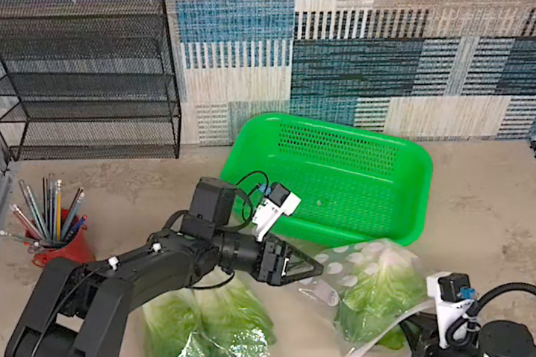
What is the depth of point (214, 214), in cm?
80.5
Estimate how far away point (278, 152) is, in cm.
119.4
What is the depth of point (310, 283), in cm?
87.7
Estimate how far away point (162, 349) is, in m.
0.85
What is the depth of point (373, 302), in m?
0.79
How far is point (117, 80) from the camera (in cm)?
113.1
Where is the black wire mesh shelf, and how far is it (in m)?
(62, 75), 1.114 m
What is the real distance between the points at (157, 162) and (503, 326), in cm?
78.3
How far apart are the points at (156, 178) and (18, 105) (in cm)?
30.4
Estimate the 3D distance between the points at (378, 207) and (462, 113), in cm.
30.0
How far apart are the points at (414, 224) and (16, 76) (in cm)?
80.3
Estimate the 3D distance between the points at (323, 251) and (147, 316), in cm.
29.4
